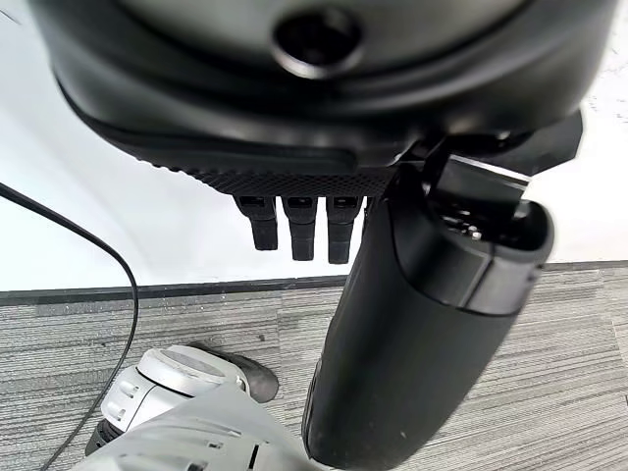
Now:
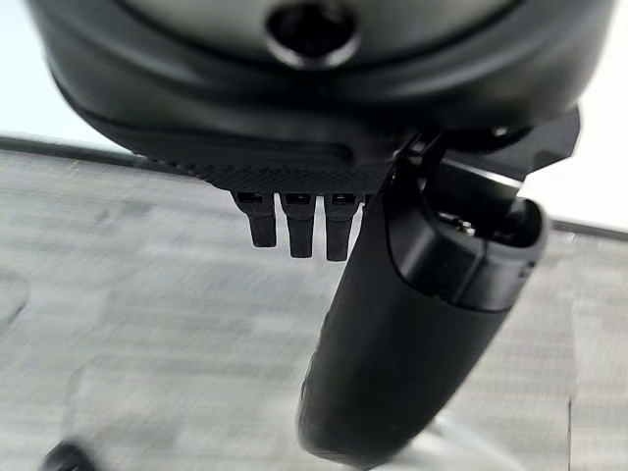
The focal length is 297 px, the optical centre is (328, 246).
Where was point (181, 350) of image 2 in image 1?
hidden
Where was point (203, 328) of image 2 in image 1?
hidden
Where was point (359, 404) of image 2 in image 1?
on the gripper
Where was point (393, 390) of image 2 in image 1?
on the gripper
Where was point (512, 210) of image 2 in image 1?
on the gripper
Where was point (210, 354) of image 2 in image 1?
hidden
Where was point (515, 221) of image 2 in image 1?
on the gripper
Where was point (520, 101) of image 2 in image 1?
on the gripper
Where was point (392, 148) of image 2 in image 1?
on the gripper
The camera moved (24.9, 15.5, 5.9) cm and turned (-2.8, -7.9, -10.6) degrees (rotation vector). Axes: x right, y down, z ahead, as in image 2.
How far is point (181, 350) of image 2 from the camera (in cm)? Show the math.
Same point in image 1: hidden, so can't triangulate
Estimated depth ≈ 51.3 cm
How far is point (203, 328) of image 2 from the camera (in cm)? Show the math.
Same point in image 1: hidden, so can't triangulate
Estimated depth ≈ 52.4 cm
